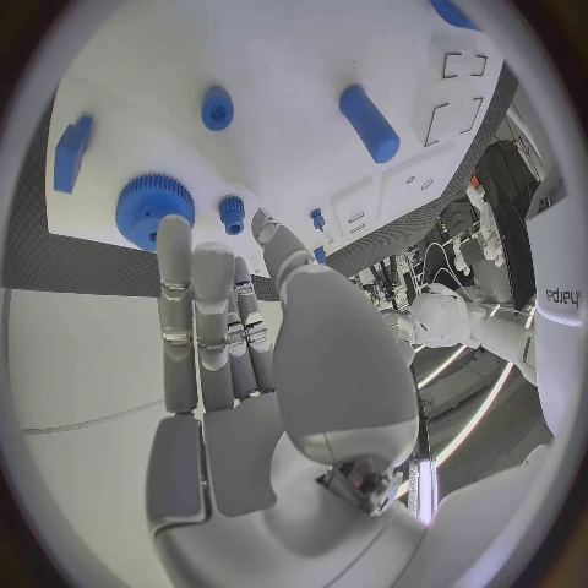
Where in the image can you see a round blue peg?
[217, 107]

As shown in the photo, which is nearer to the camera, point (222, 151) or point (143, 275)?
point (222, 151)

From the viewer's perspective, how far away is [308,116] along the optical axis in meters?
0.076

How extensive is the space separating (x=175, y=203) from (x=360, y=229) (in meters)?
0.266

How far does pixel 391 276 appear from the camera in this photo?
29.26 inches

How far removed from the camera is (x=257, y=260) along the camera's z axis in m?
0.245

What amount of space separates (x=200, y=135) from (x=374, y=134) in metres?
0.091

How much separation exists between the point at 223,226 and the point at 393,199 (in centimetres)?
22.8

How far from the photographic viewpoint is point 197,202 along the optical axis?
0.377 feet

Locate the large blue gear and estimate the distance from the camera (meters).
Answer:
[152, 207], 0.082 meters

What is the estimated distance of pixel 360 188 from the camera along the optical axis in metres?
0.158

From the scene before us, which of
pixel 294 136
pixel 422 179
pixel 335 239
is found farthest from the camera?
pixel 335 239

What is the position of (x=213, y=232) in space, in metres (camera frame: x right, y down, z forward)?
(-0.076, -0.050, 0.155)

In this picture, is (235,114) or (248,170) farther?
(248,170)

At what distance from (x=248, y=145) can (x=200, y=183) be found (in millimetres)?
42

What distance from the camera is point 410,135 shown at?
103mm

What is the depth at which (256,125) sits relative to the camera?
7.5 cm

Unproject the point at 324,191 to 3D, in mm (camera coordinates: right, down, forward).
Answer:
(37, -85, 158)

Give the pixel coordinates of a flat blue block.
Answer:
[71, 153]

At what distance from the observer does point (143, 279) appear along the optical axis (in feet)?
0.568
